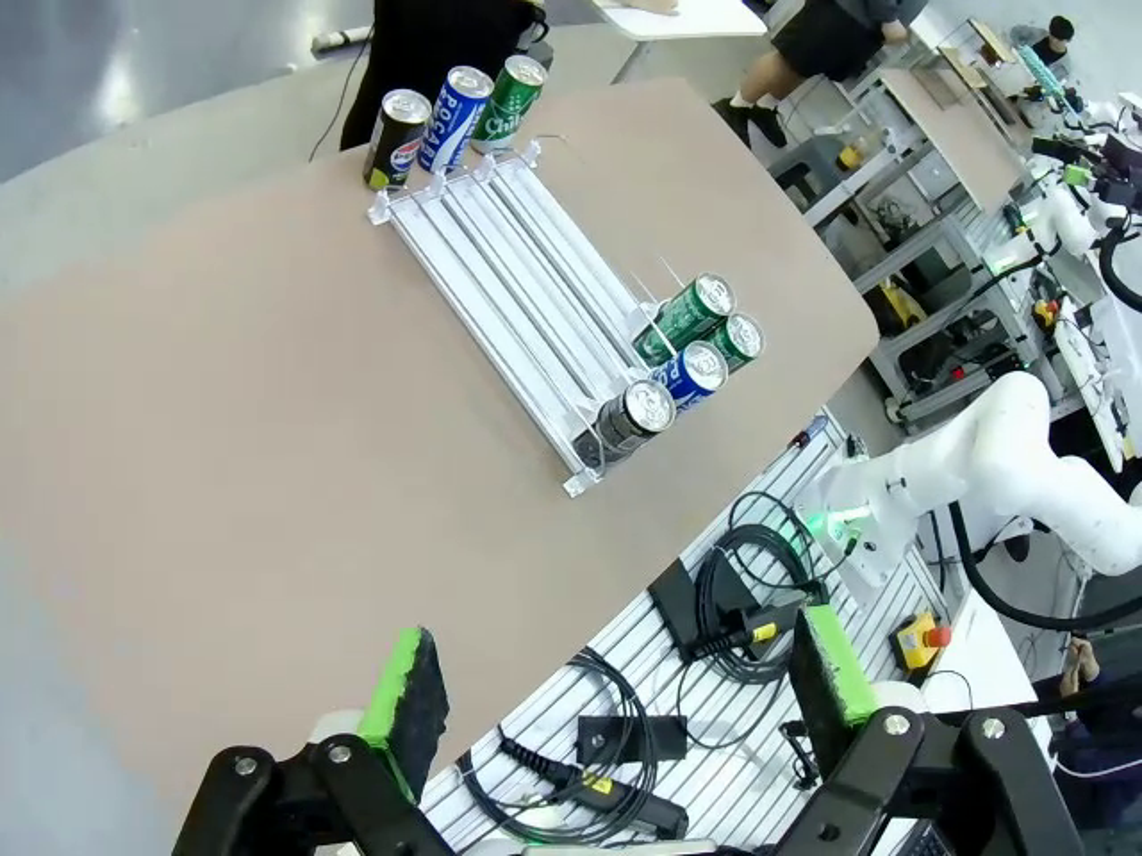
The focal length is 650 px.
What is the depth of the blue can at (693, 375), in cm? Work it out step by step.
Physical span ≈ 4.6 cm
Endpoints: (678, 354), (707, 394)
Apparent span = √((707 - 678)² + (394 - 354)²) = 49 px
Depth = focal length × physical span / apparent span = 650 × 4.6 / 49 = 61.0 cm
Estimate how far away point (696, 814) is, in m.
0.739
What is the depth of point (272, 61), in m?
1.750
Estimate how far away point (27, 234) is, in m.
1.211
